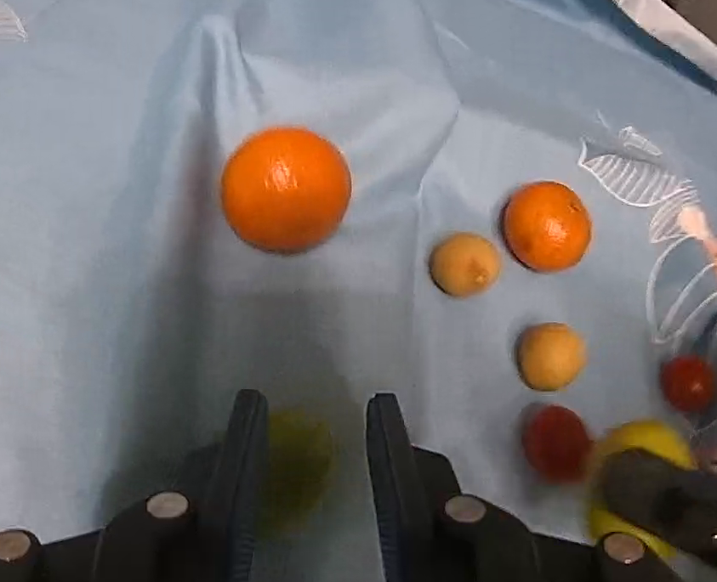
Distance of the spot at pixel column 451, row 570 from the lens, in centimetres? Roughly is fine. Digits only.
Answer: 7
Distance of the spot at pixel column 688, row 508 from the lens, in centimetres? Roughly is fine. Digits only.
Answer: 9
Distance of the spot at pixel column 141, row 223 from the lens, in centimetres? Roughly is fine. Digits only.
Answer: 17
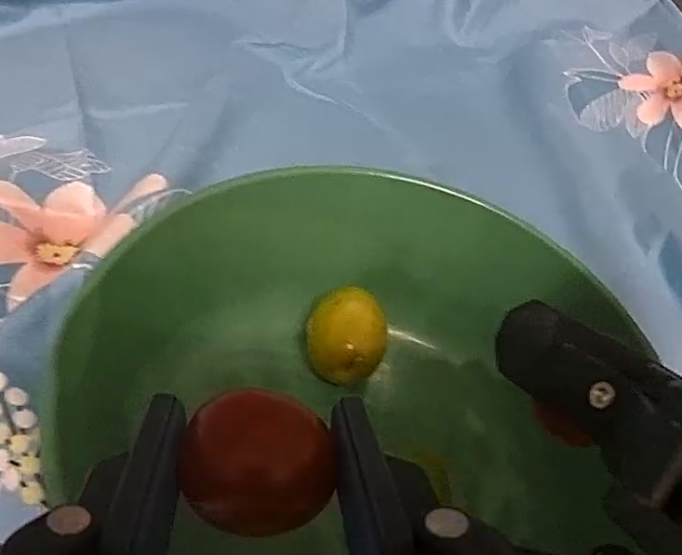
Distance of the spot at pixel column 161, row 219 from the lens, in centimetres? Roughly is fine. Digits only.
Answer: 18
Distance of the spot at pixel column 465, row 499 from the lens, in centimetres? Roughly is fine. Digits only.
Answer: 22
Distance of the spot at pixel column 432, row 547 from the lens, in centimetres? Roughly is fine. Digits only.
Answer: 7
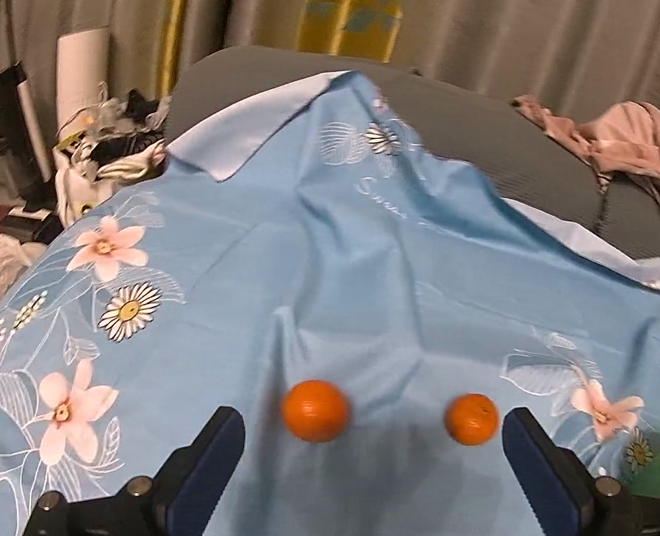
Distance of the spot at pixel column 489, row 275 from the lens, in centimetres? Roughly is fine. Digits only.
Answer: 44
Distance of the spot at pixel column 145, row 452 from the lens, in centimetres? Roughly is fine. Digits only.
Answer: 20
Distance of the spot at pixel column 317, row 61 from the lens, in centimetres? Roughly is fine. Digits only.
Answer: 53
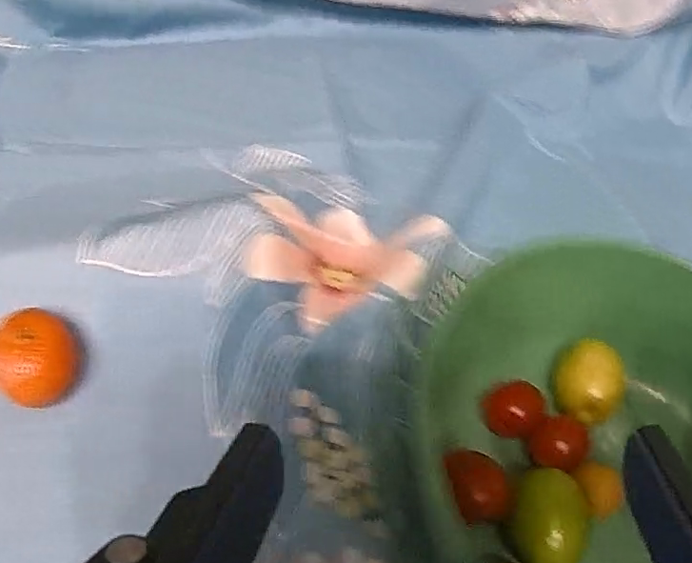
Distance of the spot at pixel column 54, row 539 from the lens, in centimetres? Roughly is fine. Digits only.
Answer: 19
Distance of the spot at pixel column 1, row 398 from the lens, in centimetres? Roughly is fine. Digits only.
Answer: 23
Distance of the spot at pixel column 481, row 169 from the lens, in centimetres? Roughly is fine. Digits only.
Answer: 37
